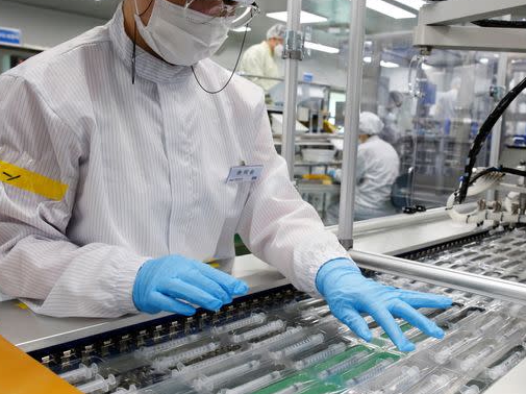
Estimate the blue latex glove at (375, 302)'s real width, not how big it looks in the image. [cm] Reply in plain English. It's about 8.1 cm across.
